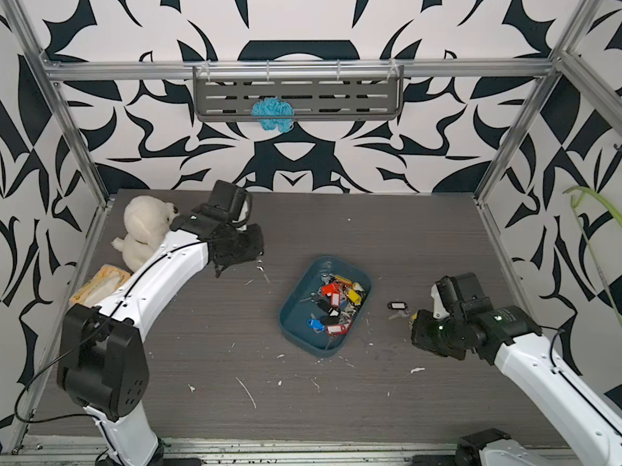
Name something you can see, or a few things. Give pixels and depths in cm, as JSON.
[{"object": "black tag key", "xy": [401, 308], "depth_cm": 98.5}, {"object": "teal scrunchie", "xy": [272, 113], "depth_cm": 92.3}]
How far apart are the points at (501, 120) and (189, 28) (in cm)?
83.0
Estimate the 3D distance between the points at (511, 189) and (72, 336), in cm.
115.0
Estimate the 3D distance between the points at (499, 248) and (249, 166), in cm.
77.1
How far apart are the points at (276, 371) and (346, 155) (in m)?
0.637
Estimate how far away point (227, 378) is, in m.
0.877
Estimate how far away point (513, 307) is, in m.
0.589
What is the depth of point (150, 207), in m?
0.915
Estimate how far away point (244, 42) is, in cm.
90.9
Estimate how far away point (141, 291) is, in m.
0.508
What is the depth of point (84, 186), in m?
1.174
